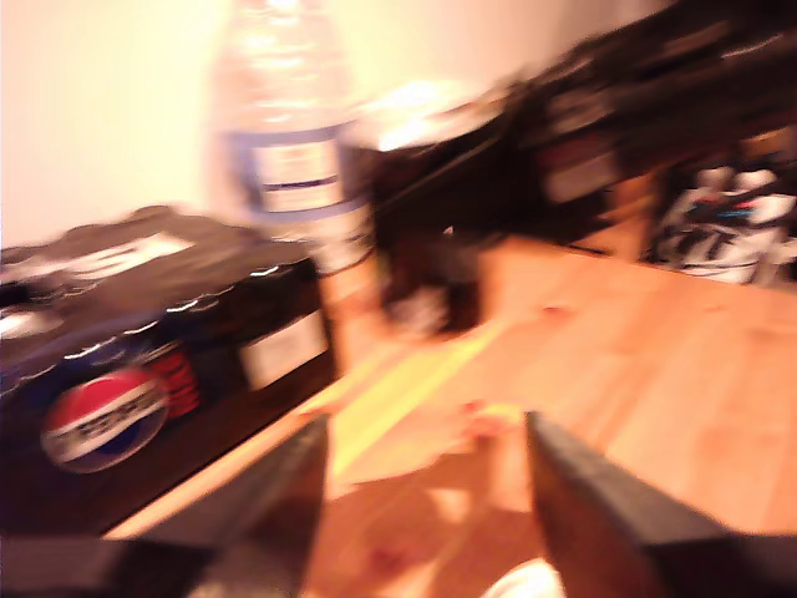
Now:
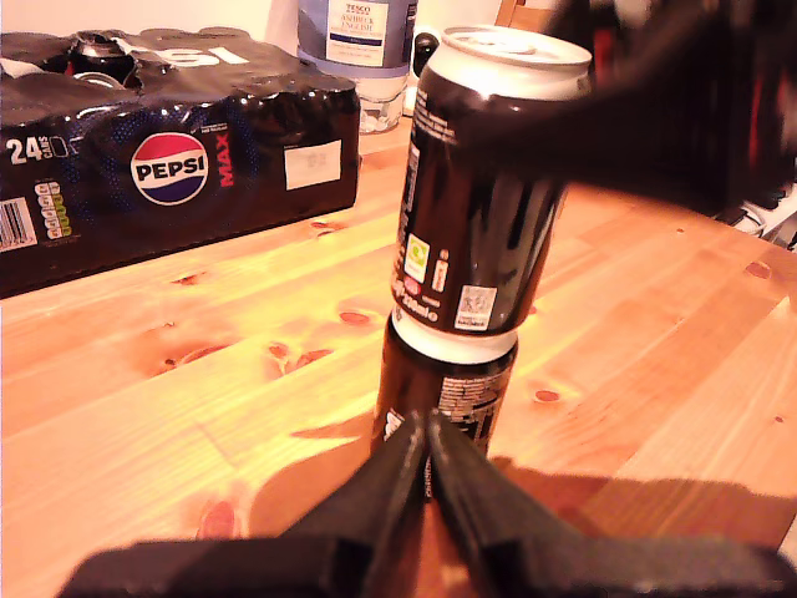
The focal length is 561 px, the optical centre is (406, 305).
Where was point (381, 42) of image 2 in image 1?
[330, 179]
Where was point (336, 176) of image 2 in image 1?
[316, 352]
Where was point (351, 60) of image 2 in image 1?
[301, 205]
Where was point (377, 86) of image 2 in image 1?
[338, 223]
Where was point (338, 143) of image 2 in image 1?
[310, 316]
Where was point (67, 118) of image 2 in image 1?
out of view
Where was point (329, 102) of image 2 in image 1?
[286, 276]
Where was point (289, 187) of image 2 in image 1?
[264, 384]
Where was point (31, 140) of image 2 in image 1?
out of view
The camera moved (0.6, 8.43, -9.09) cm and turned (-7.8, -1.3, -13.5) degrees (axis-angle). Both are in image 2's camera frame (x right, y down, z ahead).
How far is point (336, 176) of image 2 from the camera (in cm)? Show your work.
Match in image 1: (316, 352)
Lens distortion: small
With the camera's turn undone = (316, 352) rotated by (7.8, 1.3, 13.5) degrees = (329, 255)
Shift in y = 255 - 176 = 79 px
Pixels from centre = 255 - 305 = -50 px
Depth = (focal length × move down - pixels from centre × move ahead) / shift = (561 × 8.43 - (-50) × (-9.09)) / 79 = (4729.23 - 454.5) / 79 = 4274.73 / 79 = 54.1 cm
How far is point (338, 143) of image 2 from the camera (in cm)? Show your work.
Match in image 1: (310, 316)
Lens distortion: small
With the camera's turn undone = (310, 316) rotated by (7.8, 1.3, 13.5) degrees = (331, 219)
Shift in y = 219 - 143 = 76 px
Pixels from centre = 219 - 305 = -86 px
Depth = (focal length × move down - pixels from centre × move ahead) / shift = (561 × 8.43 - (-86) × (-9.09)) / 76 = (4729.23 - 781.74) / 76 = 3947.49 / 76 = 51.9 cm
